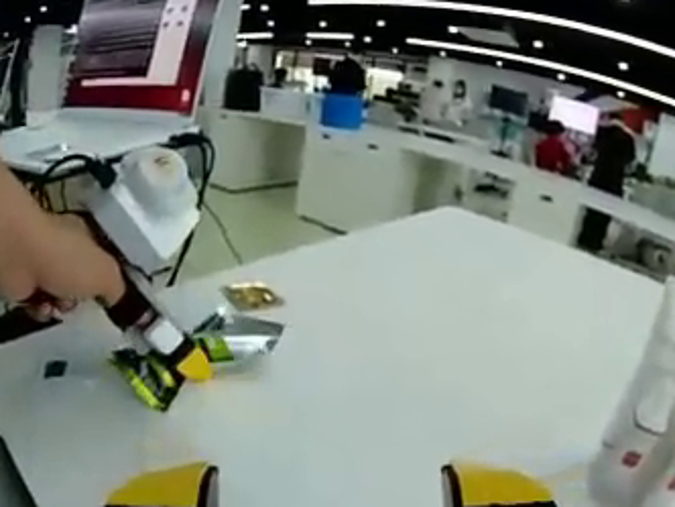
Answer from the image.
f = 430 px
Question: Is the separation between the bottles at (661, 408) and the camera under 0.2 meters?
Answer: No.

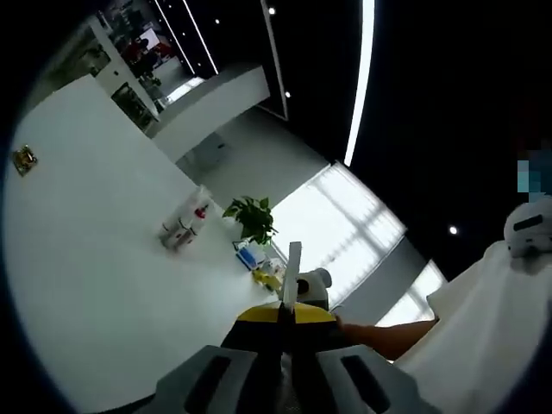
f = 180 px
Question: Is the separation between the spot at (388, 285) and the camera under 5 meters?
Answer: Yes.

